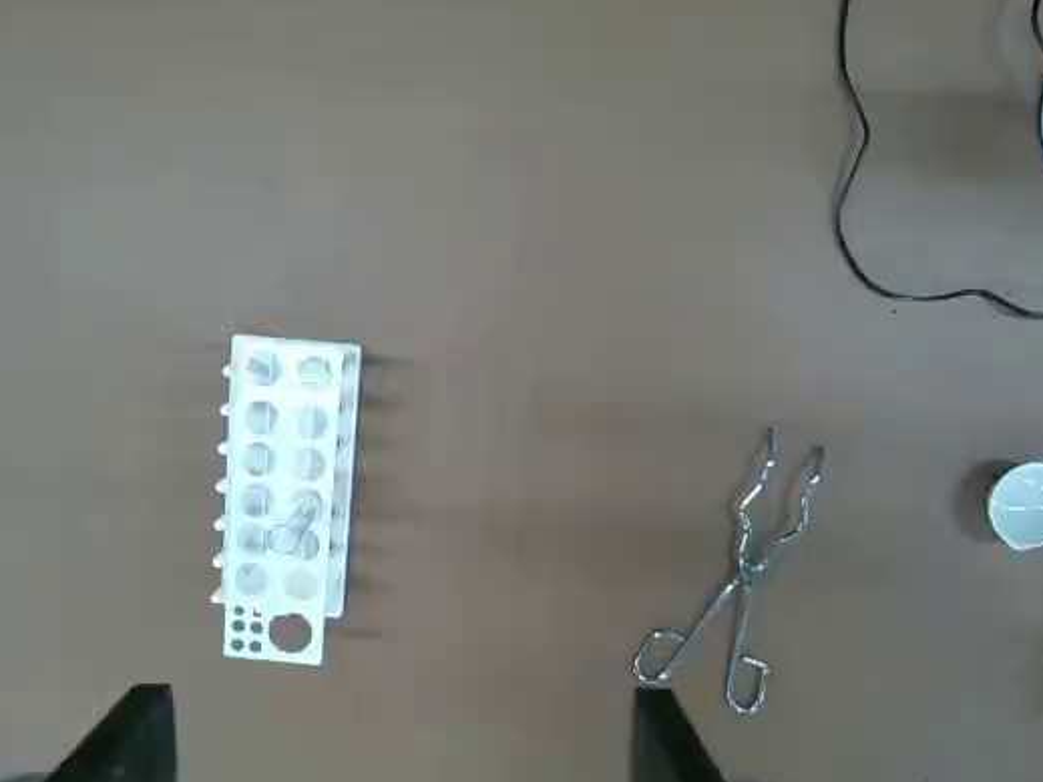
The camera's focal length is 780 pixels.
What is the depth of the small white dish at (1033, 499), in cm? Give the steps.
Real span ≈ 6.6 cm
Edge pixels: (1031, 463), (1031, 547)
Apparent span = 547 − 463 = 84 px
Depth = focal length × real span ÷ apparent span = 780 × 6.6 ÷ 84 = 61.3 cm
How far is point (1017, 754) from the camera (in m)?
0.644
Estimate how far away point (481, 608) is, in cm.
63.6
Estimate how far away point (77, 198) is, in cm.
59.3
